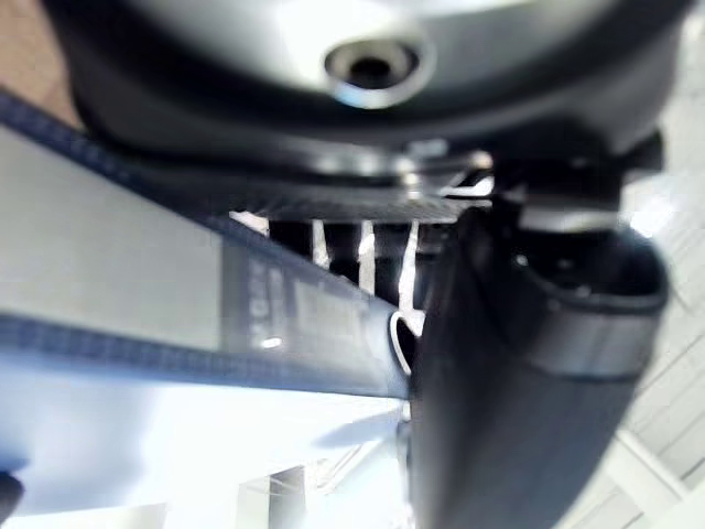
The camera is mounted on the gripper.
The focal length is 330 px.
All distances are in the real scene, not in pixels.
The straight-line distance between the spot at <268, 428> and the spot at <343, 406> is 1.8 cm.
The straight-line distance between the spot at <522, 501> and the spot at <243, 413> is 5.5 cm.
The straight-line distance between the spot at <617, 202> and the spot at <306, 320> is 6.3 cm.
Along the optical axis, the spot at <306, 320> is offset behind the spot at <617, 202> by 3.1 cm.
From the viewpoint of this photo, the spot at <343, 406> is 8.2 cm away.
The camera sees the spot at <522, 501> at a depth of 6.1 cm.
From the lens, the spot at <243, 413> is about 6.6 cm away.
